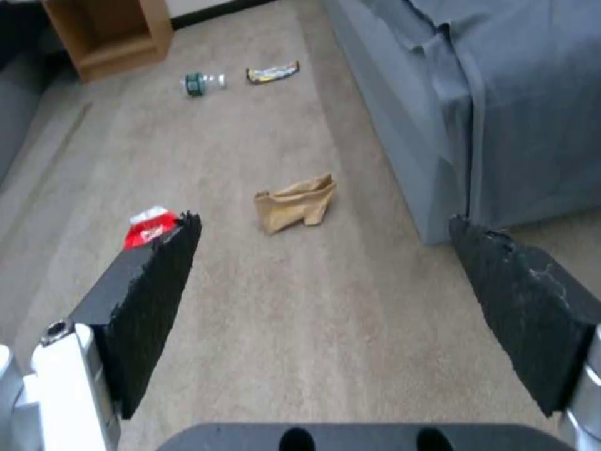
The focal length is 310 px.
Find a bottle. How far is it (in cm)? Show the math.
Pixel: (197, 83)
Edge pixels: (182, 86), (225, 80)
Span in pixels = sqrt((225 - 182)**2 + (86 - 80)**2) = 43 px
True span ~ 15.7 cm
Depth = focal length * true span / span in pixels = 310 * 15.7 / 43 = 113.2 cm
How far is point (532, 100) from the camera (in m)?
0.391
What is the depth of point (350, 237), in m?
0.665
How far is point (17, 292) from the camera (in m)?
0.738
